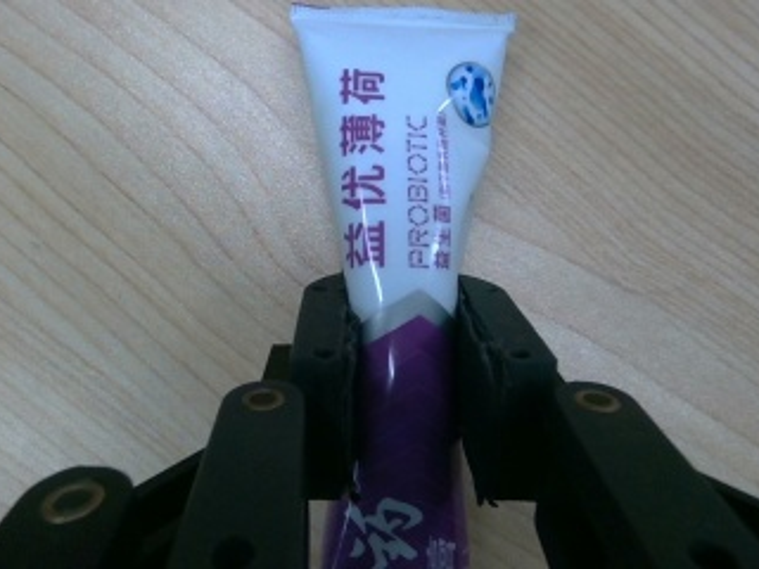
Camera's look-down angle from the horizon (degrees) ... 86
